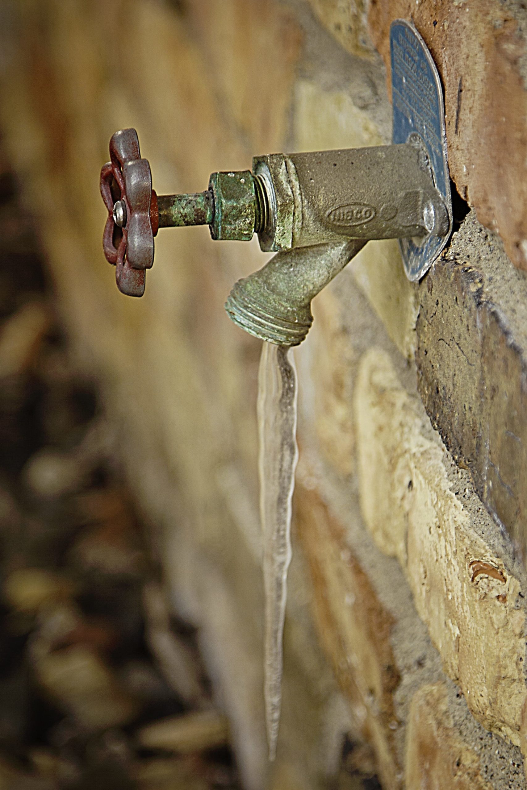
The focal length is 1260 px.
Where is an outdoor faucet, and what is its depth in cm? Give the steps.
Location: (302, 204)
Endpoints: (110, 261), (446, 156)
Span in the image = sqrt((446 - 110)^2 + (261 - 156)^2) = 352 px
Real span: about 11.4 cm
Distance = focal length * real span / span in the image = 1260 * 11.4 / 352 = 40.8 cm
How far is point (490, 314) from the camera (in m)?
0.376
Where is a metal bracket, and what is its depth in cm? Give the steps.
Location: (420, 130)
Endpoints: (411, 24), (427, 270)
Span in the image = sqrt((427 - 411)^2 + (270 - 24)^2) = 247 px
Real span: about 8.2 cm
Distance = focal length * real span / span in the image = 1260 * 8.2 / 247 = 41.8 cm
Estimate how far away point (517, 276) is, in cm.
36.8
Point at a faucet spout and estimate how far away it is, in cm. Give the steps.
Location: (287, 291)
Endpoints: (241, 327), (362, 239)
Span in the image = sqrt((362 - 241)^2 + (327 - 239)^2) = 150 px
Real span: about 5.2 cm
Distance = focal length * real span / span in the image = 1260 * 5.2 / 150 = 43.7 cm
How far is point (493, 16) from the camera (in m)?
0.362
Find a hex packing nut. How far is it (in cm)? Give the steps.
Location: (233, 205)
Endpoints: (233, 172), (233, 239)
Span in the image = 239 - 172 = 67 px
Real span: about 2.2 cm
Distance = focal length * real span / span in the image = 1260 * 2.2 / 67 = 41.4 cm
